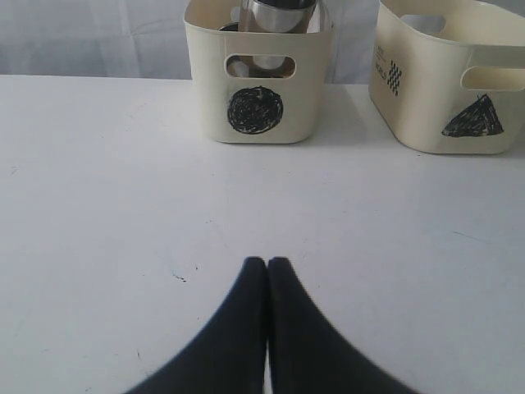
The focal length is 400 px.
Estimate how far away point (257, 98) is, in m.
0.474
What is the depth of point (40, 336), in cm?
28.6
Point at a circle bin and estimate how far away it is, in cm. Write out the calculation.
Pixel: (255, 109)
Edge pixels: (192, 71), (326, 71)
Apparent size = 326 - 192 = 134 px
Real size ≈ 15.7 cm
Distance from the camera = focal length · real size / apparent size = 400 · 15.7 / 134 = 46.9 cm
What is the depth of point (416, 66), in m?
0.474
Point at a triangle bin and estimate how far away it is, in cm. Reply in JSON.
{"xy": [472, 120], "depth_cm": 47.9}
